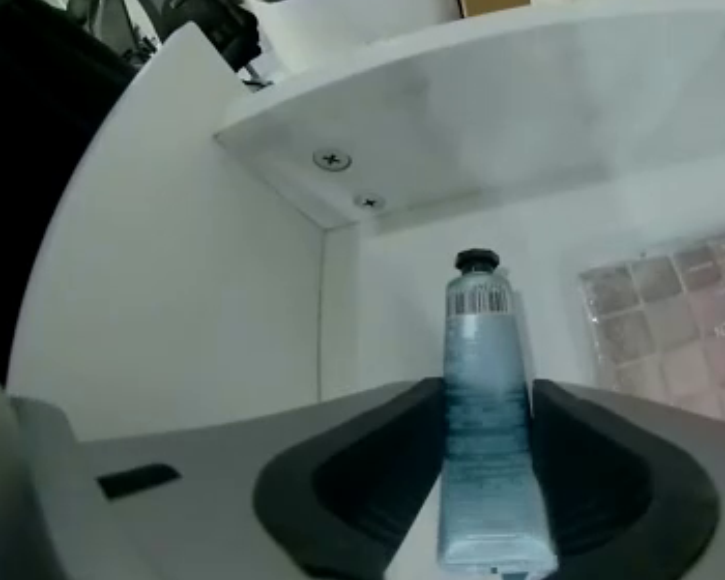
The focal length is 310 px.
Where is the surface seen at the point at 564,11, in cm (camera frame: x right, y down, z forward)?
(5.4, -8.4, 5.7)

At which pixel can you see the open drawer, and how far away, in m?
(442, 141), 0.109 m

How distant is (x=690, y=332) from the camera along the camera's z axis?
7.6cm

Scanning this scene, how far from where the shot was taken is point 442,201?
14.5 centimetres

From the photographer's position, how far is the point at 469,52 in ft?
0.246

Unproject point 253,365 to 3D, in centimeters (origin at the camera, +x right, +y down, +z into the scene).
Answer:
(-4.3, 2.9, 13.0)

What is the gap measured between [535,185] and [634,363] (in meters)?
0.089

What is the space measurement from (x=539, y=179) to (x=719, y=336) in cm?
10.4

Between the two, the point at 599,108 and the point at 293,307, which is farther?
the point at 293,307

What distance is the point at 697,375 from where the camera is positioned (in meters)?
0.072

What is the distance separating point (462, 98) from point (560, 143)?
0.046m

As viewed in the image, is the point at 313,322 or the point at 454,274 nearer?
the point at 454,274

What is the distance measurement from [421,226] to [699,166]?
146 millimetres

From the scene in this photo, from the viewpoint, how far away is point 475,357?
11.2 centimetres

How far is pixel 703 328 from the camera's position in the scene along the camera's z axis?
0.240ft

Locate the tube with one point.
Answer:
(485, 359)

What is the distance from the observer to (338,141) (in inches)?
4.65

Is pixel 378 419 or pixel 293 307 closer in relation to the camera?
pixel 378 419

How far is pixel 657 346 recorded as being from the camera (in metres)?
0.082

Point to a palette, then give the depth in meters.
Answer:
(707, 330), 0.072 meters
